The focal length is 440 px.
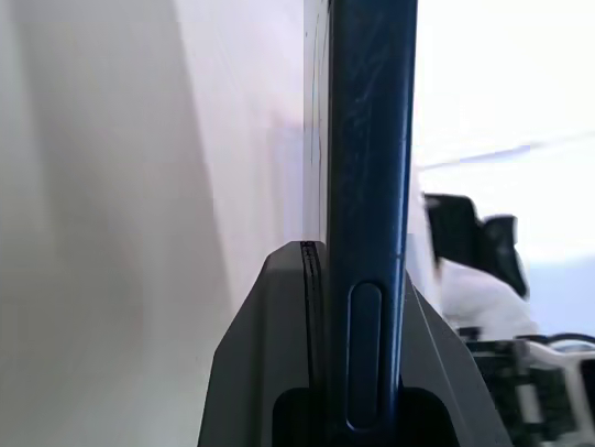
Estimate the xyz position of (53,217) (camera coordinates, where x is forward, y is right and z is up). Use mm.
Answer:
(125, -73, 2)

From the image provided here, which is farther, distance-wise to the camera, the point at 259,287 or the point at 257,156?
the point at 257,156

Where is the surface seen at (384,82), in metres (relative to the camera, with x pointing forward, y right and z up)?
(0.054, 0.011, 0.018)

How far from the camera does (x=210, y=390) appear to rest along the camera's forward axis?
0.060 meters

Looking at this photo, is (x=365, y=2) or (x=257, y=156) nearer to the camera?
(x=365, y=2)

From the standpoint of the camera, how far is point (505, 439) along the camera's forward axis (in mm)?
56

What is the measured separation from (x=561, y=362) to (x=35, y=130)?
0.270 meters

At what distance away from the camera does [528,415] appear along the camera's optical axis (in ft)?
0.783

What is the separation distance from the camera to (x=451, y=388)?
0.200ft

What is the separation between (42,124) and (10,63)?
19 mm

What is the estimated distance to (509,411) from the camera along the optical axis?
244mm

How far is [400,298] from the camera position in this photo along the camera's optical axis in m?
0.058

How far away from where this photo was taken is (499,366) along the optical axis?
0.847 ft

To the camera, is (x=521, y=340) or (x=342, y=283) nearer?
(x=342, y=283)

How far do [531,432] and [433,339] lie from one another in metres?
0.220

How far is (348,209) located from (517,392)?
242mm

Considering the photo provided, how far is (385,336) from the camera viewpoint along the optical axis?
2.25 inches

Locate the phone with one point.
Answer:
(372, 118)
